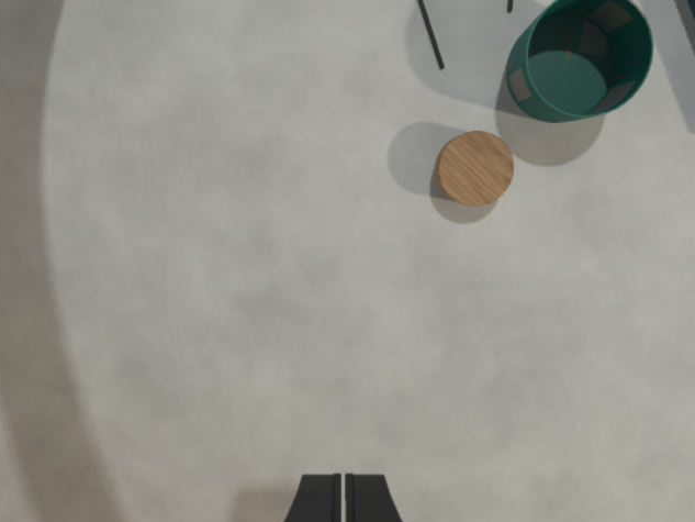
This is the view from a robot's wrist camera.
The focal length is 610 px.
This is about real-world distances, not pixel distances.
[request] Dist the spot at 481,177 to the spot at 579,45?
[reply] around 11.9 cm
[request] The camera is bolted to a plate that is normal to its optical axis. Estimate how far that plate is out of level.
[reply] around 9°
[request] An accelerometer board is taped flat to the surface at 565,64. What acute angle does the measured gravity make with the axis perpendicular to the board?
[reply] around 0°
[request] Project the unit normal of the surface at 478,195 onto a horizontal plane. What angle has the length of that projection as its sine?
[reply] around 0°
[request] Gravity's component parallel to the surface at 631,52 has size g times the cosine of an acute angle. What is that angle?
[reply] around 1°
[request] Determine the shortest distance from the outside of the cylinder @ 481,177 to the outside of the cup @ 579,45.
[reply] around 2.9 cm
